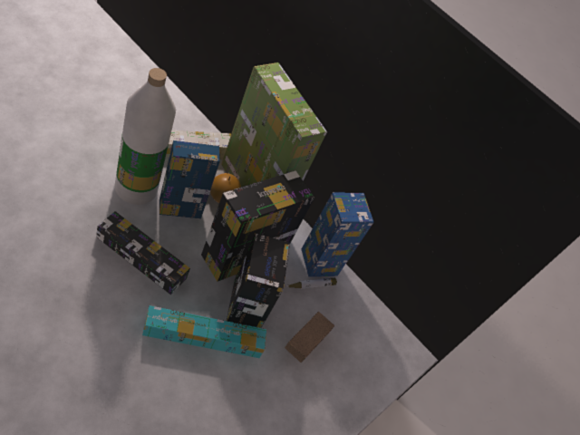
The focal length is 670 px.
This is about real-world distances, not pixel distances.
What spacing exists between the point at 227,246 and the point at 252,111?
10.89 inches

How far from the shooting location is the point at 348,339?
4.264 feet

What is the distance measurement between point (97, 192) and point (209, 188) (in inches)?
9.21

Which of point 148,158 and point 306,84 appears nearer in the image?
point 148,158

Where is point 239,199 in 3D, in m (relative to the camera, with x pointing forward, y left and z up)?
(1.163, 0.088, 0.031)

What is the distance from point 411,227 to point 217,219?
68.8 centimetres

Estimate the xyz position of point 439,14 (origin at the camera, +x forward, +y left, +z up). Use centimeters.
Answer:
(141.9, -31.1, 42.6)

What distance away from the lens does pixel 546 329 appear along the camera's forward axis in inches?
96.44

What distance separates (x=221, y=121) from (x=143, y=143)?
0.945 meters

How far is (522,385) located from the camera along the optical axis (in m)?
2.271

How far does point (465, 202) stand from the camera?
1.581 m

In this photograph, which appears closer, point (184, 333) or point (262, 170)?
point (184, 333)

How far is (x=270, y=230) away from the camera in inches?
48.44

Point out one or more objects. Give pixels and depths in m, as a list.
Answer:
- box (204, 332): 1.172 m
- bottle (145, 140): 1.191 m

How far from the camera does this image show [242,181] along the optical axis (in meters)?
1.405

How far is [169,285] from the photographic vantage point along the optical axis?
122.1 cm

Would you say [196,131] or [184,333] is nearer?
[184,333]

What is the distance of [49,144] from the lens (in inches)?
53.61
